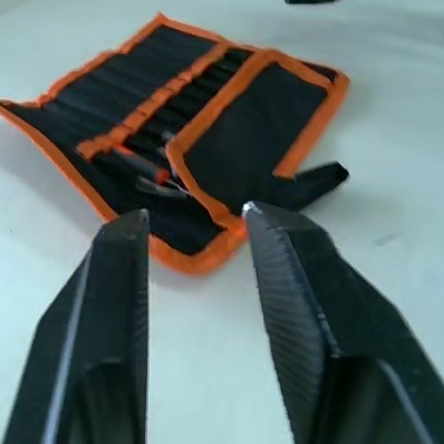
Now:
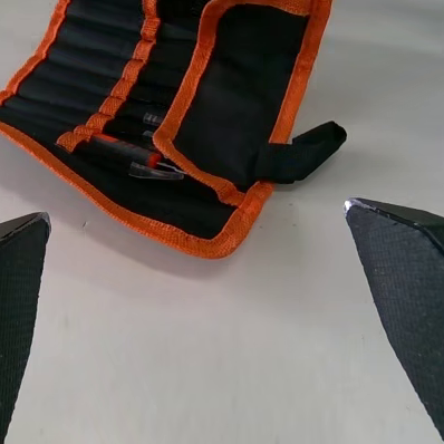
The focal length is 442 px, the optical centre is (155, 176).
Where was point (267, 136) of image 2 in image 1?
[271, 170]
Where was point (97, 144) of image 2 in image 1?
[114, 156]
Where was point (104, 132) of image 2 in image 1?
[123, 144]
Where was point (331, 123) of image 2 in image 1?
[336, 164]
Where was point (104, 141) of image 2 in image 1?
[121, 153]
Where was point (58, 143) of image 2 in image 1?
[78, 149]
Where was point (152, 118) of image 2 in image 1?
[169, 136]
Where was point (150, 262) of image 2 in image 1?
hidden
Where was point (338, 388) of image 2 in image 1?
hidden
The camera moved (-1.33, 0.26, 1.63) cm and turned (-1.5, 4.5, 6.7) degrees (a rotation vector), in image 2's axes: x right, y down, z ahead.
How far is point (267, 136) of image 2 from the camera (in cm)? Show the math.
Same point in image 1: (271, 170)
Lens distortion: small
With the camera's turn undone = (271, 170) rotated by (1.5, -4.5, -6.7) degrees = (233, 147)
Shift in x = 233 - 267 = -34 px
Pixels from centre = 233 - 155 = 78 px
Depth = (focal length * move right - pixels from centre * move ahead) / shift = (442 * (-1.33) - 78 * 1.63) / (-34) = (-587.86 - 127.14) / (-34) = -715 / (-34) = 21.0 cm
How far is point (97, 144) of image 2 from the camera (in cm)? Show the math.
Same point in image 1: (114, 156)
Lens distortion: small
With the camera's turn undone = (114, 156) rotated by (1.5, -4.5, -6.7) degrees = (76, 151)
Shift in x = 76 - 97 = -21 px
Pixels from centre = 76 - 155 = -79 px
Depth = (focal length * move right - pixels from centre * move ahead) / shift = (442 * (-1.33) - (-79) * 1.63) / (-21) = (-587.86 - (-128.77)) / (-21) = -459.09 / (-21) = 21.9 cm
